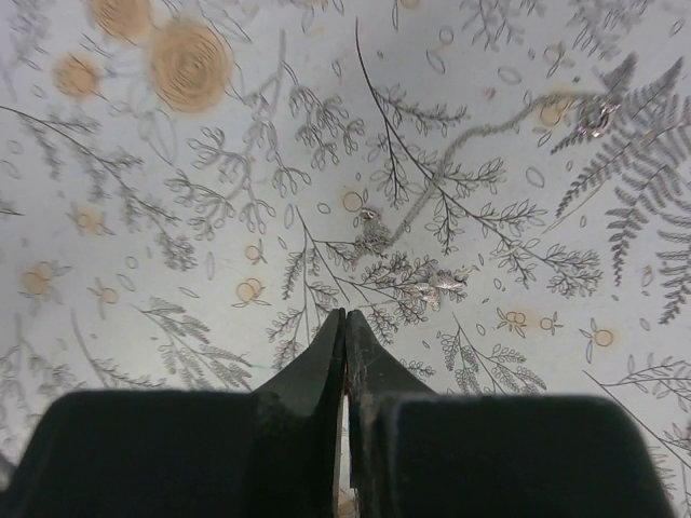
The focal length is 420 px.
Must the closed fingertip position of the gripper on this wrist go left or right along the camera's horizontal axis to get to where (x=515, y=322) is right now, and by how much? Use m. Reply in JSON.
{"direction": "right", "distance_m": 0.080}

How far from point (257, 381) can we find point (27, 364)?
0.431ft

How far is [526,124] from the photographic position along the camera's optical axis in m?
0.18

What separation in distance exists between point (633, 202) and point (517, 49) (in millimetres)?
84

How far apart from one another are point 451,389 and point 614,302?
8.6cm

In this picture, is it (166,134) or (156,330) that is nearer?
(166,134)

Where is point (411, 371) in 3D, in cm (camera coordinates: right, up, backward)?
(1.3, -2.3, -8.8)

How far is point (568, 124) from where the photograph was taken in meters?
0.18

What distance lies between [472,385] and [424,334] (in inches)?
1.42

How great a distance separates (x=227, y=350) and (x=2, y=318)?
0.13 m

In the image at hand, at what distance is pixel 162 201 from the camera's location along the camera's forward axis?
8.09 inches

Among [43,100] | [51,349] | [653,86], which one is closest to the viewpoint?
[653,86]

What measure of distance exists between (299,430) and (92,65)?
220 mm

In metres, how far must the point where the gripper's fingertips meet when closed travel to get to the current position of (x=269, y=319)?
0.07

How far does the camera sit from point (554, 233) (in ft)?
0.63

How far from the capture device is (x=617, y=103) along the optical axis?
6.99 inches

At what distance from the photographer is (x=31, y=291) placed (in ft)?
0.73

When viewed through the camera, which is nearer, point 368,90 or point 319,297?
point 368,90

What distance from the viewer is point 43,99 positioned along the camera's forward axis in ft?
0.66

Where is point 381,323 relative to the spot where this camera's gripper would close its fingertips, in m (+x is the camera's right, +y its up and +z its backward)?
(0.017, -0.010, -0.058)

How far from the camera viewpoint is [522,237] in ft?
0.63

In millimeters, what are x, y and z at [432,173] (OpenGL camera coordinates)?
(38, 41, -191)

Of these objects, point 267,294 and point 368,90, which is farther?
point 267,294

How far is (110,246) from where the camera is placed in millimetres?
213

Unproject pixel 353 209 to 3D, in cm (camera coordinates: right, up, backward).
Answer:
(0.2, 2.5, -19.7)

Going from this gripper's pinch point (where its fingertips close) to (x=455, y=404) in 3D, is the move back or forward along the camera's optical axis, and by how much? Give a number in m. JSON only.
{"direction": "back", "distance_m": 0.116}

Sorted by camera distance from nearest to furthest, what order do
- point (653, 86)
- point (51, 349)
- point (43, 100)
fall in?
point (653, 86) < point (43, 100) < point (51, 349)
